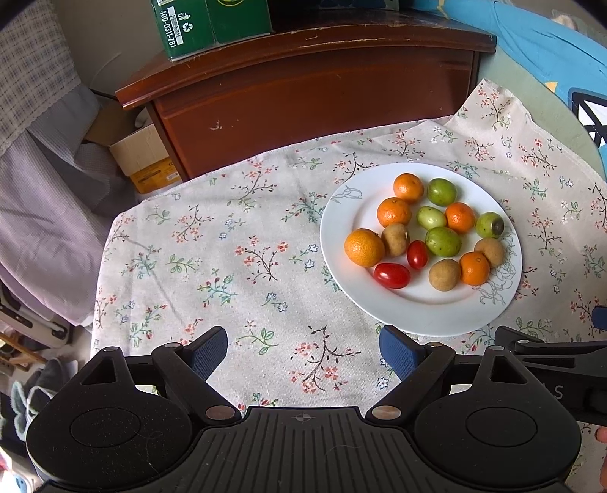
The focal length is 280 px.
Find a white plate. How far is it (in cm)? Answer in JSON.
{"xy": [416, 308], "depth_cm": 21.2}
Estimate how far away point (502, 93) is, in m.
0.257
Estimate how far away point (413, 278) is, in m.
0.232
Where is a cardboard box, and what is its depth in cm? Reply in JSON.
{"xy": [188, 31], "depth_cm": 19.6}
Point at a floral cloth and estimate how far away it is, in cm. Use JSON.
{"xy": [226, 250], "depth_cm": 28.8}
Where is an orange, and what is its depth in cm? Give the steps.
Pixel: (363, 245)
Edge pixels: (350, 233), (378, 262)
Apparent size = √((378 - 350)² + (262 - 233)²) = 40 px
Physical size ≈ 3.4 cm
Depth = focal length × physical size / apparent size = 280 × 3.4 / 40 = 23.8 cm
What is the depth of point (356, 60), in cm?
26.9
